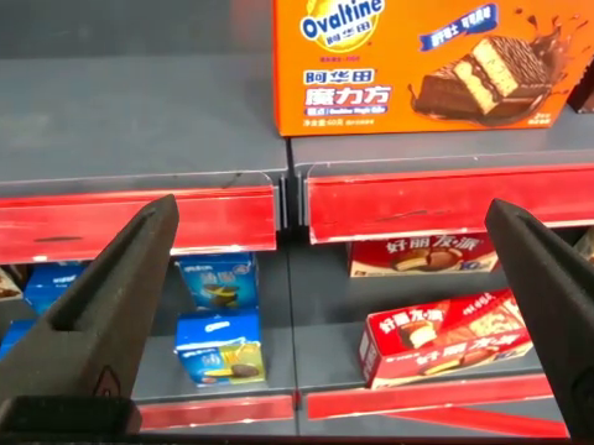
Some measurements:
Is it the orange box at (432,62) or pixel (581,365) that's closer to the camera? Tell me briefly. -> Pixel (581,365), it seems.
Find out if pixel (389,101) is farther than 50 centimeters from the camera
(yes/no) -> no
From the orange box at (432,62), how far is pixel (456,24)? Tell me briefly. -> Straight line: 2.1 centimeters.
hey which is further back, pixel (456,24) or pixel (198,351)
Answer in a sentence. -> It would be pixel (198,351).
I'd like to know the distance between pixel (198,351) and pixel (550,47). Tell me briefly. -> Looks like 41.1 centimeters.
